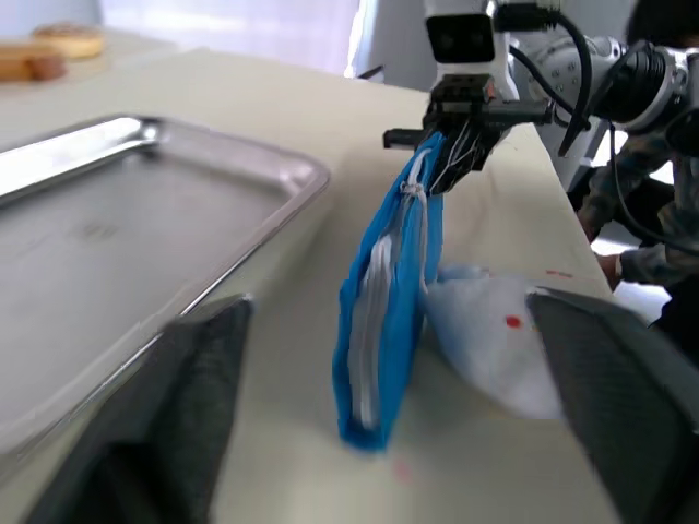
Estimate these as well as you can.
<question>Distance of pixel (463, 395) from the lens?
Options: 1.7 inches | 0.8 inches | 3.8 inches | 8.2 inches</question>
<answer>8.2 inches</answer>
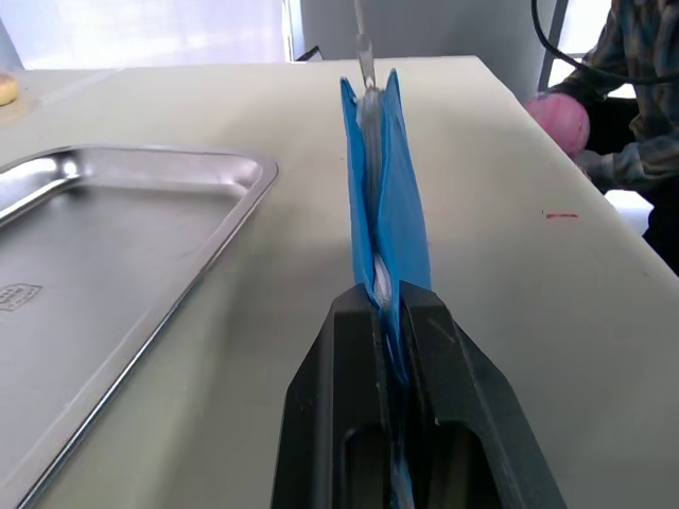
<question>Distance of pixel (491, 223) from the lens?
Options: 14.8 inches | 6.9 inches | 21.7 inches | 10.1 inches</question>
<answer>10.1 inches</answer>
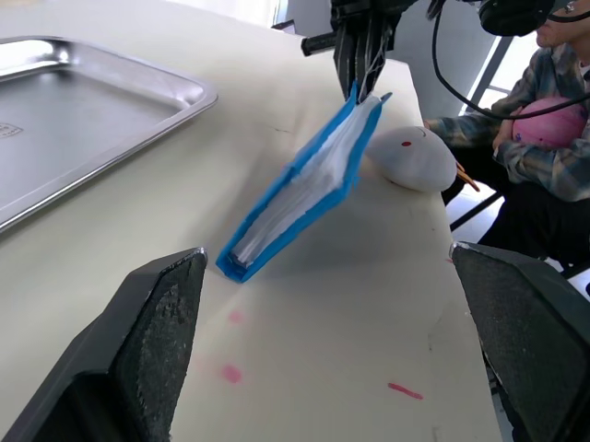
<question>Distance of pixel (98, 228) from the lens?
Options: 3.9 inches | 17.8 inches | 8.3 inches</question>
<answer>8.3 inches</answer>
